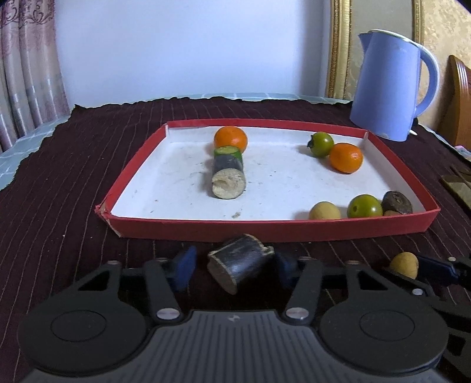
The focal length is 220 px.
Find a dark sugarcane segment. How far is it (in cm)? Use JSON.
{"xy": [241, 257], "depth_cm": 12.8}
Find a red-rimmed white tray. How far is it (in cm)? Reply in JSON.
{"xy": [161, 197], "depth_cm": 22.1}
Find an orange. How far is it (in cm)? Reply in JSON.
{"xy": [346, 157], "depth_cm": 24.0}
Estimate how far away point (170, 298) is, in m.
0.07
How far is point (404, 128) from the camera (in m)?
0.36
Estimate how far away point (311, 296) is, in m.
0.07
